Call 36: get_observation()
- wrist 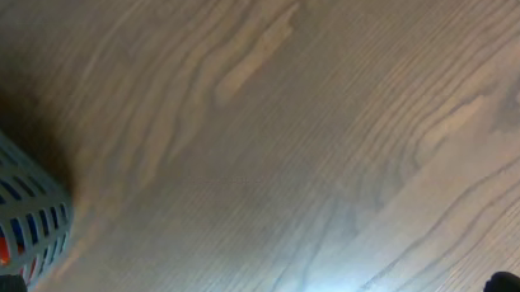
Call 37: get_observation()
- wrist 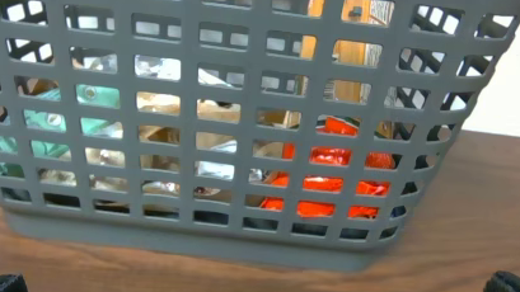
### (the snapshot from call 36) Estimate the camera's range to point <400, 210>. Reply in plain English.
That's 40.3 cm.

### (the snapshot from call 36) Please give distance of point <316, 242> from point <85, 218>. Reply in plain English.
approx 22.0 cm

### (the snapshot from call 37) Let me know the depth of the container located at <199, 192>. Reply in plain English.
About 30.0 cm from the camera.

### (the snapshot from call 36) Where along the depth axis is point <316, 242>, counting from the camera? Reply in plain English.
Somewhere near 39.9 cm.

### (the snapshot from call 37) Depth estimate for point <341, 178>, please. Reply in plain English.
27.4 cm or so.

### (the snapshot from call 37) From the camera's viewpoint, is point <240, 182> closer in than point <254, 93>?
No.

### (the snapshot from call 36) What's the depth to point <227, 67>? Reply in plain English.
39.0 cm or so.

